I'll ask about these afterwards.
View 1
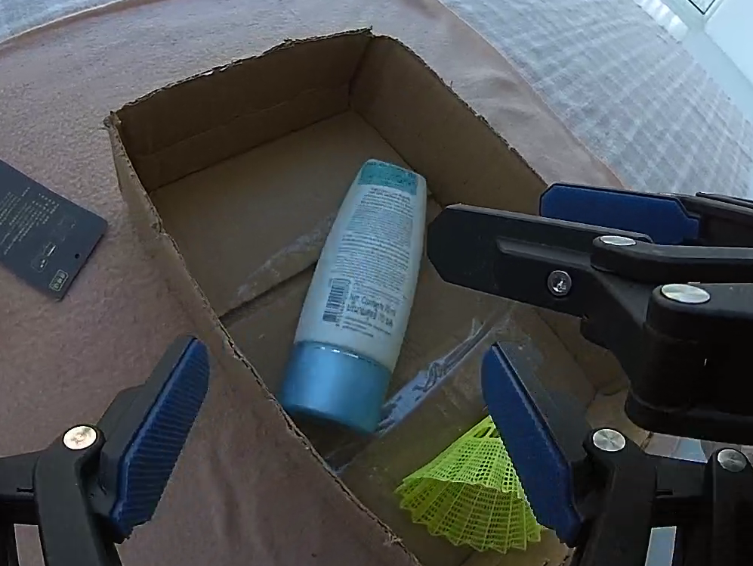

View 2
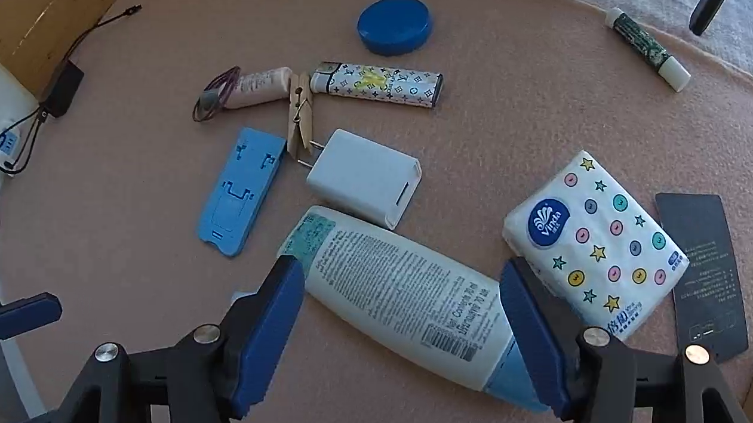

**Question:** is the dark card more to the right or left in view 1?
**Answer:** left

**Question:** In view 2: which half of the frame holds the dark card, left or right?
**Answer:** right

